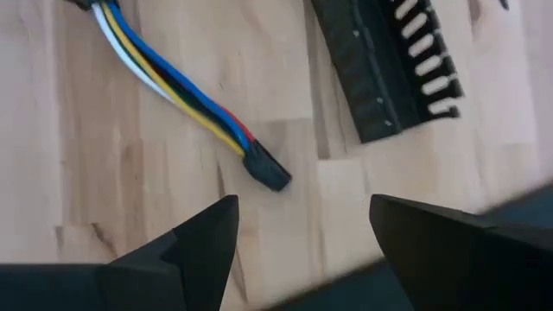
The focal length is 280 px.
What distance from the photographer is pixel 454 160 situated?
0.210 m

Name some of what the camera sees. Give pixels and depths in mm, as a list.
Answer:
- slotted duct (390, 70): 206 mm

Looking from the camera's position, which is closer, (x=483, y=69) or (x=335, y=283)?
(x=335, y=283)

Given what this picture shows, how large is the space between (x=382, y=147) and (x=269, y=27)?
0.120 metres

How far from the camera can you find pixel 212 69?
19.7cm

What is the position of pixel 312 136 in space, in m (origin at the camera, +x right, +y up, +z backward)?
(0.025, 0.014, -0.200)

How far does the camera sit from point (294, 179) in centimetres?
19.7

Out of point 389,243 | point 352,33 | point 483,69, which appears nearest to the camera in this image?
point 389,243

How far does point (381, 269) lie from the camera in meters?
0.197

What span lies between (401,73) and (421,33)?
0.101 feet

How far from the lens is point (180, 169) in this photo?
7.49 inches

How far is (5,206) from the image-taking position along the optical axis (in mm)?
178

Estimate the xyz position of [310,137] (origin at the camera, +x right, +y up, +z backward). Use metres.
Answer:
(0.023, 0.013, -0.200)

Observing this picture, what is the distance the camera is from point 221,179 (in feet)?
0.632

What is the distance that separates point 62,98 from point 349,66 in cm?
19.2

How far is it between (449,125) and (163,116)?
0.209 metres

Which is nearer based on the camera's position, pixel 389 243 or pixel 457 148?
pixel 389 243

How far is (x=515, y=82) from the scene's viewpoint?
21.9 centimetres
